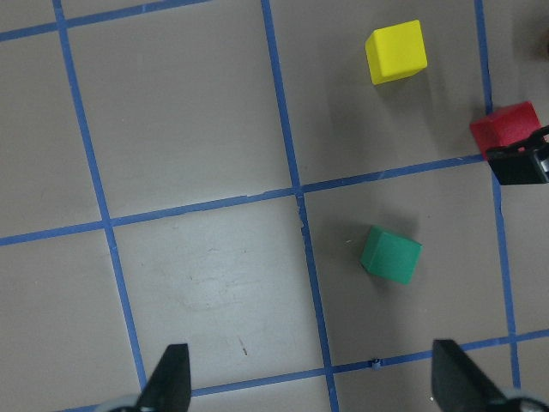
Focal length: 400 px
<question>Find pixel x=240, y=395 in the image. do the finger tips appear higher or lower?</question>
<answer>Higher.</answer>
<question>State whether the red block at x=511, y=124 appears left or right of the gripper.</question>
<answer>Right.</answer>
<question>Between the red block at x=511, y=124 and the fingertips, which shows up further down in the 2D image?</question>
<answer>The fingertips.</answer>
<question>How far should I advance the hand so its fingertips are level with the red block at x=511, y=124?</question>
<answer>285 millimetres.</answer>
